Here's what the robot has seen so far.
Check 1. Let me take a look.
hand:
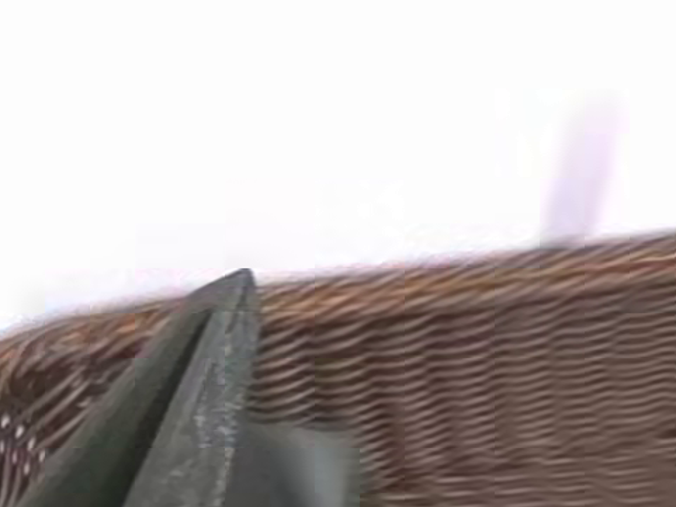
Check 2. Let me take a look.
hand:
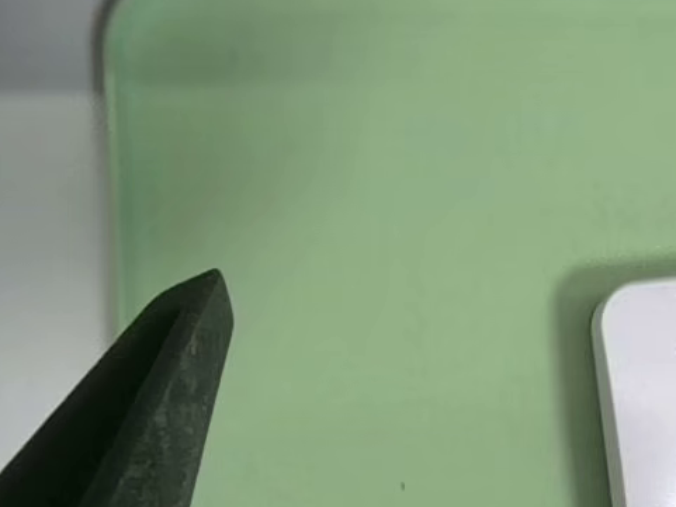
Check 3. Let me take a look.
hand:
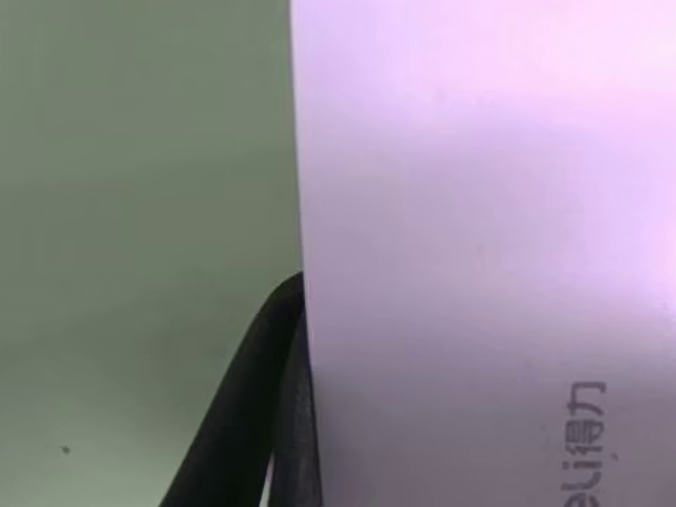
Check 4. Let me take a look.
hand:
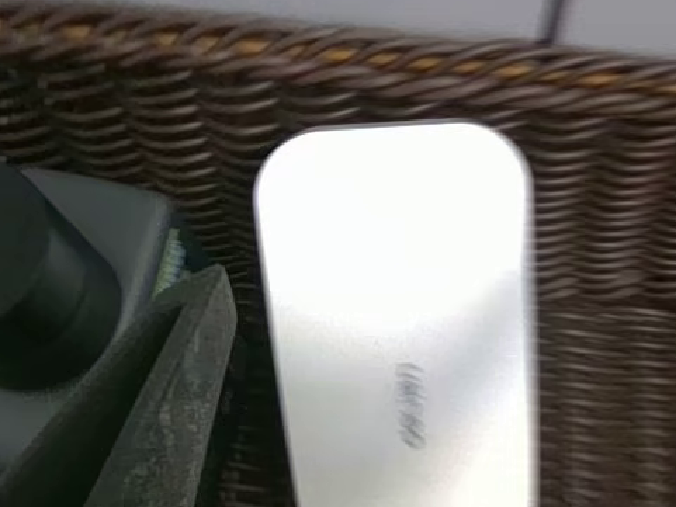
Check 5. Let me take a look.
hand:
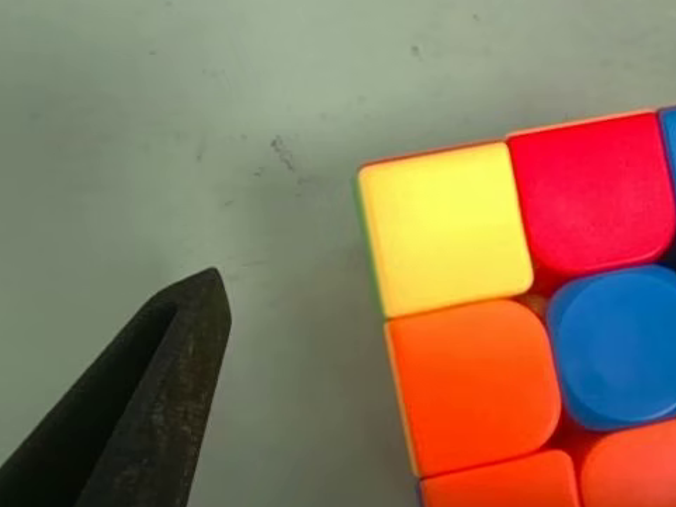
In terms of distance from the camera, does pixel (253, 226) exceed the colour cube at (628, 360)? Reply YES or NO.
YES
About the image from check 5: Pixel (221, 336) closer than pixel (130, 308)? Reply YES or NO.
YES
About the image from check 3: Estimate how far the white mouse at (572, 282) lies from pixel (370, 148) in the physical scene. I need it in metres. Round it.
0.03 metres
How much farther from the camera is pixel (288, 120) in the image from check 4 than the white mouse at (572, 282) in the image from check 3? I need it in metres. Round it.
0.13 metres
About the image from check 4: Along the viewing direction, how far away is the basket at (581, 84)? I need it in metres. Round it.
0.22 metres
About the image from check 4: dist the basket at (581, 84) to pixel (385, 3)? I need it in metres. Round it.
0.05 metres
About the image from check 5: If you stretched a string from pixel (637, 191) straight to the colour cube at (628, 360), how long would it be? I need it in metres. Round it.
0.02 metres
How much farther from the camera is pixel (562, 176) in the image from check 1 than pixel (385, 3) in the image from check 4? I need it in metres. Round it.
0.04 metres
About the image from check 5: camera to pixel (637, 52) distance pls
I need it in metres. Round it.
0.16 metres
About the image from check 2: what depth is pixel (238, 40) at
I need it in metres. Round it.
0.32 metres
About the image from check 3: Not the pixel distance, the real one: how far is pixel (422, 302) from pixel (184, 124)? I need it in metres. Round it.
0.13 metres
